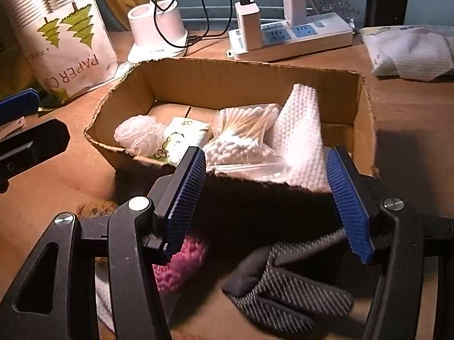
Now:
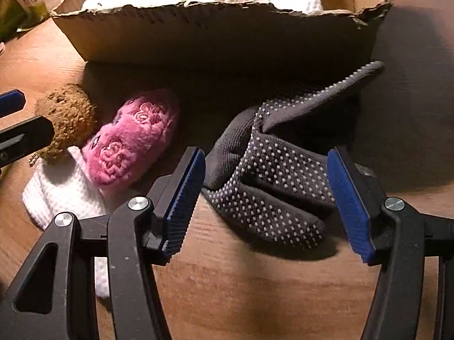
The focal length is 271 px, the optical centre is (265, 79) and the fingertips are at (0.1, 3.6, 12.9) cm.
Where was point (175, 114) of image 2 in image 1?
[207, 244]
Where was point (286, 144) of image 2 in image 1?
[290, 275]
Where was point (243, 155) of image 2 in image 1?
[260, 279]
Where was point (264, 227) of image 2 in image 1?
[274, 322]
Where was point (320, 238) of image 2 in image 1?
[312, 330]
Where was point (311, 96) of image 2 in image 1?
[310, 244]
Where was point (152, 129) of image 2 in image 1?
[191, 257]
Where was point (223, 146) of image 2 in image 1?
[246, 272]
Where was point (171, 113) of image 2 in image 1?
[204, 244]
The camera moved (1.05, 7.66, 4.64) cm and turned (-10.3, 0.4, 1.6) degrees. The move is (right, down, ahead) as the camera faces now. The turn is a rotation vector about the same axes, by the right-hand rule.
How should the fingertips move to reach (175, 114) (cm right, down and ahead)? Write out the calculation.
In image 1: (207, 244)
Lens distortion: too large to triangulate
Depth by eye: about 15.7 cm
Right of the camera: about -5.4 cm
Down from the camera: about 2.1 cm
Offset = (right, down, depth) - fingertips = (-5.4, 2.1, 15.7) - (0.1, 3.6, 12.9) = (-5.5, -1.5, 2.8) cm
Between the fingers? no
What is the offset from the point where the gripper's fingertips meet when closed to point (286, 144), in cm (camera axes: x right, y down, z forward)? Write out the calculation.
In image 1: (290, 275)
Lens distortion: too large to triangulate
Depth by eye: about 13.0 cm
Right of the camera = (x - centre x) * depth / focal length = (286 - 265) * 13.0 / 271 = 1.0 cm
Down from the camera = (y - centre y) * depth / focal length = (144 - 79) * 13.0 / 271 = 3.1 cm
Offset = (right, down, depth) - fingertips = (1.0, 3.1, 13.0) - (0.1, 3.6, 12.9) = (0.9, -0.5, 0.1) cm
Between the fingers? yes
